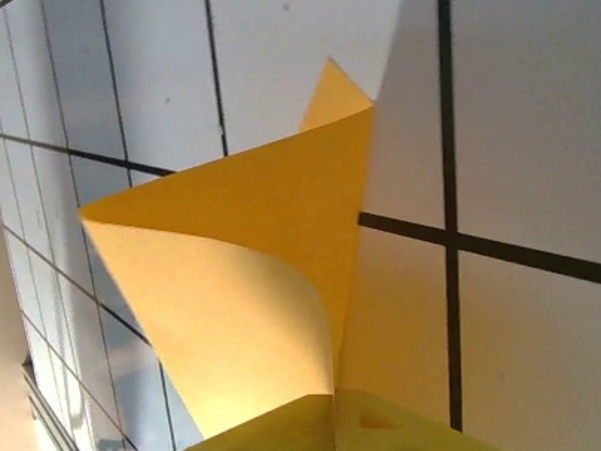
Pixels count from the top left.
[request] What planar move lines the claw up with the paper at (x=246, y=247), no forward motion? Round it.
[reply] 0.02 metres to the left, 0.01 metres up
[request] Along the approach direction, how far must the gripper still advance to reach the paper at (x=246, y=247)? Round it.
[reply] 0.04 metres
